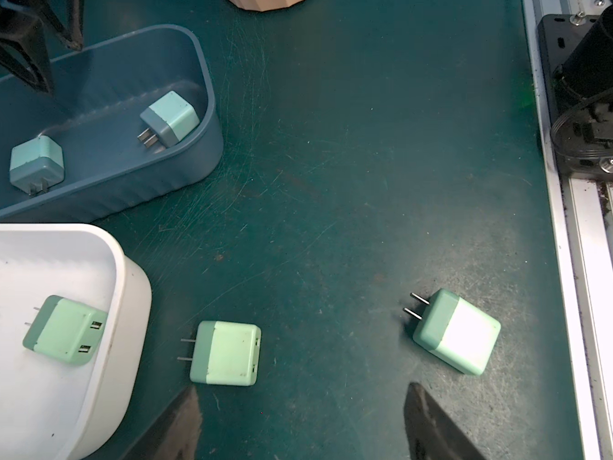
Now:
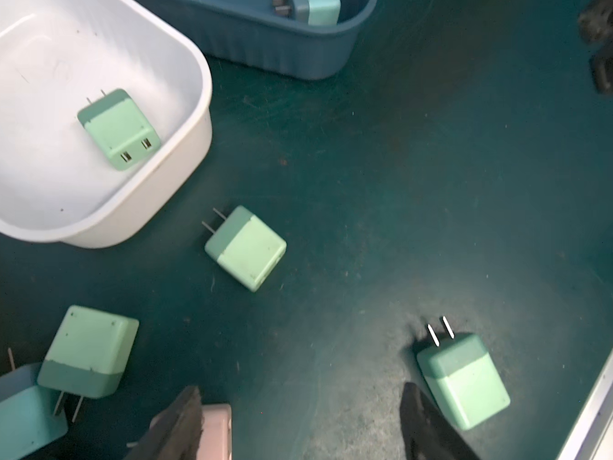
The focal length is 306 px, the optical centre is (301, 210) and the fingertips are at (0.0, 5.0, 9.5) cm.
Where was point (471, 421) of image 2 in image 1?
[481, 364]
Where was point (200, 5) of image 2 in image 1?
[79, 189]
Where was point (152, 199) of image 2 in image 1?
[125, 367]
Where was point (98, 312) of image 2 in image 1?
out of view
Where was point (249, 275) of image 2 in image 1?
[240, 375]
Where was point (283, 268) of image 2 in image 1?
[268, 345]
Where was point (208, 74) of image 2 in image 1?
[112, 239]
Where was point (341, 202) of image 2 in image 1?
[283, 256]
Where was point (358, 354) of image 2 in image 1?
[367, 372]
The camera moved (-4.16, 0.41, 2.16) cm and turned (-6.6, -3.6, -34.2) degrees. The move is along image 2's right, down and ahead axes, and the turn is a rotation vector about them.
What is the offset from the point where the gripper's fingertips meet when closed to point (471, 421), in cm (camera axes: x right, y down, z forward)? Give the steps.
In image 1: (481, 364)
Lens distortion: small, but non-square pixels can throw off triangulation
Depth by eye ≈ 19.1 cm
Right of the camera ≈ 10.6 cm
Down from the camera ≈ 12.3 cm
From the fingertips = (right, down, depth) - fingertips = (10.6, 12.3, 19.1) - (0.0, 5.0, 9.5) = (10.6, 7.3, 9.6) cm
Between the fingers? no
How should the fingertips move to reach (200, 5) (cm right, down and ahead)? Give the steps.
In image 1: (79, 189)
Lens distortion: small
With the camera's turn undone = (79, 189) rotated by (6.6, 3.6, 34.2) degrees = (158, 40)
Shift in x = 158 - 200 = -42 px
Pixels from centre = 158 - 301 = -143 px
Depth = (focal length · move right - pixels from centre · move ahead) / shift = (306 · (-4.16) - (-143) · 2.16) / (-42) = (-1272.96 - (-308.88)) / (-42) = -964.08 / (-42) = 23.0 cm
Right of the camera ≈ -7.6 cm
Down from the camera ≈ -14.5 cm
From the fingertips = (right, down, depth) - fingertips = (-7.6, -14.5, 23.0) - (0.0, 5.0, 9.5) = (-7.6, -19.5, 13.5) cm
Between the fingers? no
